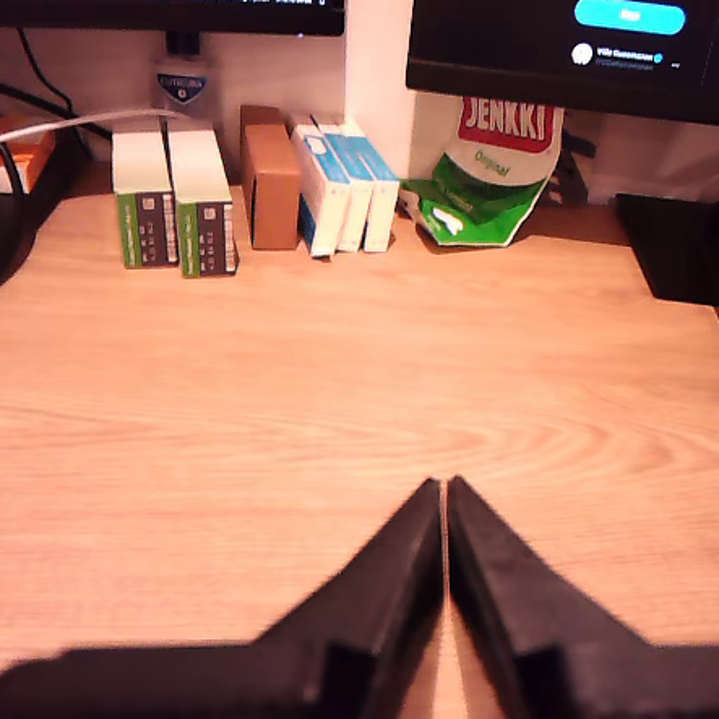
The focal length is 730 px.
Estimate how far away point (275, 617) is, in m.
0.256
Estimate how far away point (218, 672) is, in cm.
5.6
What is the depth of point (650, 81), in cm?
46.9
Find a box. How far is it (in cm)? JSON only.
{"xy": [142, 187], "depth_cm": 43.5}
